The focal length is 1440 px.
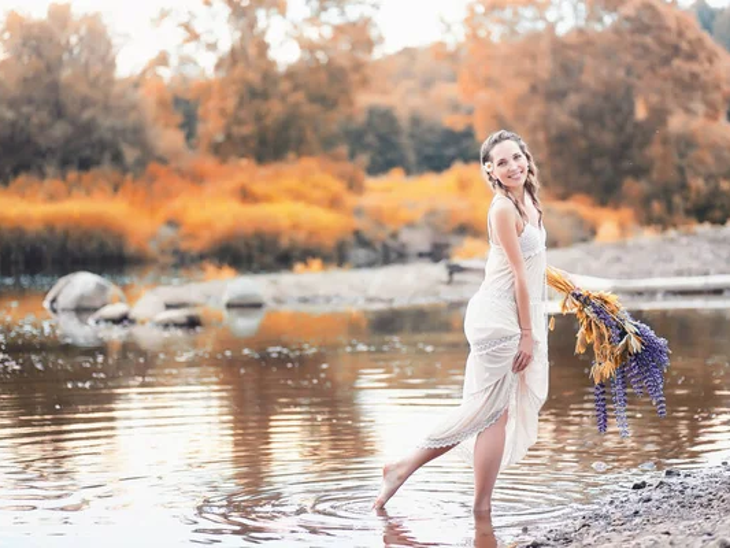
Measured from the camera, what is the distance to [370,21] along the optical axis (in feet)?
103

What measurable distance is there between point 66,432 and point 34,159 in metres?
24.1

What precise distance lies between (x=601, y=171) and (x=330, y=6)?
6859 mm

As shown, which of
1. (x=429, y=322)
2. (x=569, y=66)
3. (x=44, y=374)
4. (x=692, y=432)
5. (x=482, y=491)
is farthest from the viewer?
(x=569, y=66)

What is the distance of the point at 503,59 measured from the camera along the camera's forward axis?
30126 mm

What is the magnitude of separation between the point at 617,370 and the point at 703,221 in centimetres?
2450

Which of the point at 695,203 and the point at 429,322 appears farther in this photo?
the point at 695,203

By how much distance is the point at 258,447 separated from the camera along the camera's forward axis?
25.8ft

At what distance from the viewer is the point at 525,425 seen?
19.4 ft

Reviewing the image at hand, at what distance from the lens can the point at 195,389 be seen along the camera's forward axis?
35.4 ft

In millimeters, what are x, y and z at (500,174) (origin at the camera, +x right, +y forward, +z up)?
(544, 5783, 399)

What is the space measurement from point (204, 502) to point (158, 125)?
26577 millimetres

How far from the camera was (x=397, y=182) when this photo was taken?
32650mm

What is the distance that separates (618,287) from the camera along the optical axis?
21132 mm

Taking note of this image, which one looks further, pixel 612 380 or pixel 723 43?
pixel 723 43

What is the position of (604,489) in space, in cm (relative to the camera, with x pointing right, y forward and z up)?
(106, 636, -95)

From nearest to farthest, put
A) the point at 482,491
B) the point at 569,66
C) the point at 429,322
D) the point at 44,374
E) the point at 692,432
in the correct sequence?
1. the point at 482,491
2. the point at 692,432
3. the point at 44,374
4. the point at 429,322
5. the point at 569,66

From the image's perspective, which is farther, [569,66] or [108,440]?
[569,66]

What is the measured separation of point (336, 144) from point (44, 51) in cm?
676

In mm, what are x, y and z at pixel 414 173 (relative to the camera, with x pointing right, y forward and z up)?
(1114, 32584, 2275)

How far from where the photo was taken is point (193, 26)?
3135 cm

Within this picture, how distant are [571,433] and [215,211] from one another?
24597mm

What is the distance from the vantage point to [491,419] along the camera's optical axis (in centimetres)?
583
